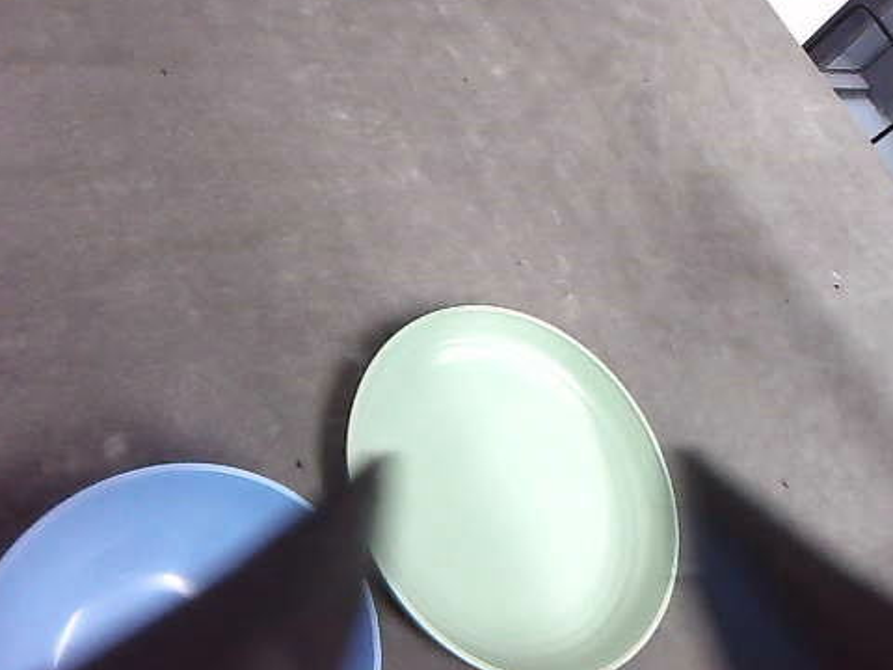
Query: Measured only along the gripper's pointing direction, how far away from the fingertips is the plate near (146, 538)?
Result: 16.5 cm
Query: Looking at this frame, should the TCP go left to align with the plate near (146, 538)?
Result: yep
